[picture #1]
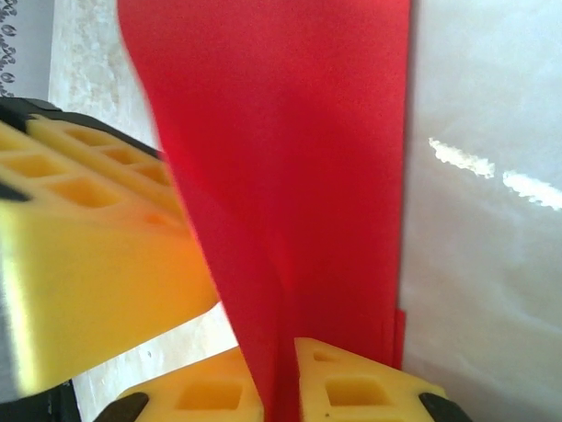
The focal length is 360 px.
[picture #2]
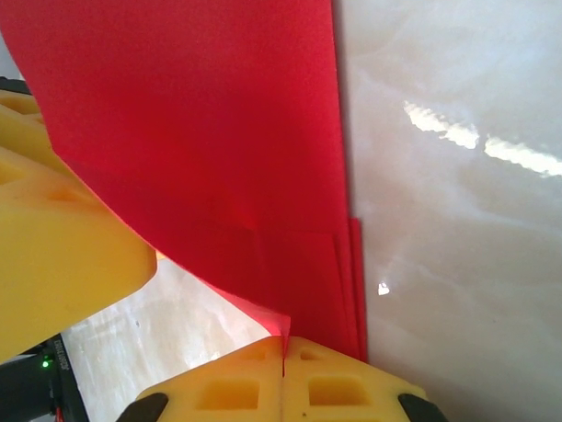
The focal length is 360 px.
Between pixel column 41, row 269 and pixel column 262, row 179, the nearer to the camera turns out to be pixel column 41, row 269.
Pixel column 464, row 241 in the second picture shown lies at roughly 6.3 cm from the camera.
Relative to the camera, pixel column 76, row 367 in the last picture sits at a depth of 34.0 cm.
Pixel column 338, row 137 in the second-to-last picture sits 8.9 cm from the camera.
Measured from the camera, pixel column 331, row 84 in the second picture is 7.9 cm away.
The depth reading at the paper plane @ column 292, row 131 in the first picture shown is 9.7 cm.
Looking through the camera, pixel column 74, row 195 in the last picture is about 6.7 cm away.
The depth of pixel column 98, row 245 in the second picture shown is 6.6 cm.
